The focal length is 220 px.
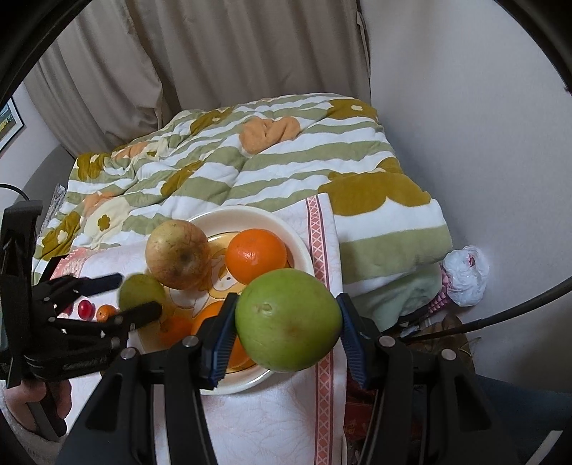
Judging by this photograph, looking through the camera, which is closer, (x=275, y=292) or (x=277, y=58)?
(x=275, y=292)

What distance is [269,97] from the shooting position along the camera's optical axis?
3.218 ft

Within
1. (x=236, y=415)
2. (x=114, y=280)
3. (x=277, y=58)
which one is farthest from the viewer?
(x=277, y=58)

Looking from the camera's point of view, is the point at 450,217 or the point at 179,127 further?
the point at 179,127

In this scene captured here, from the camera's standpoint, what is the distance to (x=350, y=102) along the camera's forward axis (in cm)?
78.8

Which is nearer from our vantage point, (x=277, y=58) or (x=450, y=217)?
(x=450, y=217)

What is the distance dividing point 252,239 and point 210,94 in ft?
4.23

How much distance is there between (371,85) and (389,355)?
1.23 meters

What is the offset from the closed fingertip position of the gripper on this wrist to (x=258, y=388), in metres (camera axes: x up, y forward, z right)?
(-0.096, 0.040, -0.027)

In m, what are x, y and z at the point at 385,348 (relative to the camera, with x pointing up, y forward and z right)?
(-0.038, 0.068, 0.036)

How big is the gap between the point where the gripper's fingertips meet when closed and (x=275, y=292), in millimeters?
44

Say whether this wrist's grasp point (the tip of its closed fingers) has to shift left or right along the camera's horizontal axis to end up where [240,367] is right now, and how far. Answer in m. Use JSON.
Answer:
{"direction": "left", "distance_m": 0.040}

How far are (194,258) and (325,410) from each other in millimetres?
184

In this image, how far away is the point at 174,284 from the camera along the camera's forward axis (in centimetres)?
19.7

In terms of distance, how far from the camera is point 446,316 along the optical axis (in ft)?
1.86

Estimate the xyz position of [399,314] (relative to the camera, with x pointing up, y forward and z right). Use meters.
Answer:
(-0.186, 0.506, 0.299)

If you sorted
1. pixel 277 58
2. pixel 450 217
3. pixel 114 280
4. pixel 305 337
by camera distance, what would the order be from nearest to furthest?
pixel 305 337 < pixel 114 280 < pixel 450 217 < pixel 277 58

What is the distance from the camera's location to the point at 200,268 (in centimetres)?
20.9

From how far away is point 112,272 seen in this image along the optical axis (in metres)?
0.28

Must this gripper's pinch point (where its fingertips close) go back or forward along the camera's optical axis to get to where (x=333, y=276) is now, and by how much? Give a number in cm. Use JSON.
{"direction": "forward", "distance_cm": 8.3}

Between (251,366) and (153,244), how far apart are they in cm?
14.4

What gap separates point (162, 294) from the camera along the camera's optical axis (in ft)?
0.60

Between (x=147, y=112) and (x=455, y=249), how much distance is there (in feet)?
5.34

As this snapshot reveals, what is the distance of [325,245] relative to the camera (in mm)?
236

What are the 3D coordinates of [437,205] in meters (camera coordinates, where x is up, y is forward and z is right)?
(0.074, 0.339, 0.283)

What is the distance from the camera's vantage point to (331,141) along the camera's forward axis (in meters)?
0.63

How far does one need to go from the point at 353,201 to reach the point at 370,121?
0.48m
